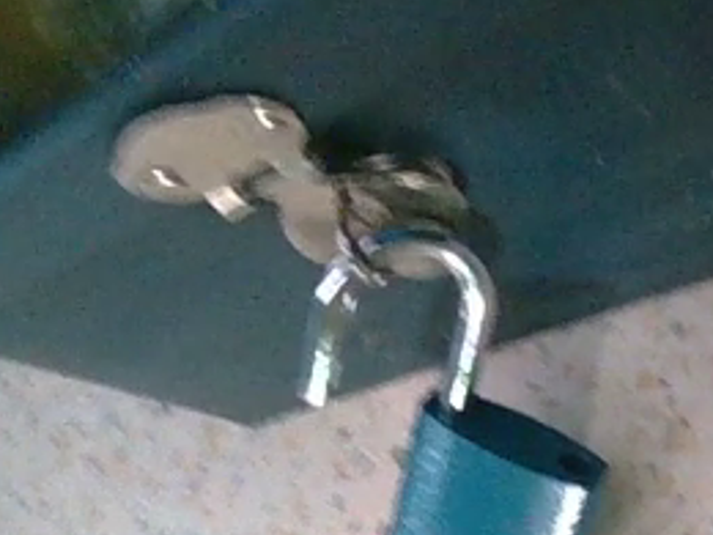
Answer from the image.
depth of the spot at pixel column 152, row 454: 22.1cm
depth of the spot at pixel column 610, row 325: 14.6cm
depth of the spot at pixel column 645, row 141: 10.8cm
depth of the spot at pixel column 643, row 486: 13.3cm
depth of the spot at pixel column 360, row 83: 10.4cm
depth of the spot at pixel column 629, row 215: 12.2cm
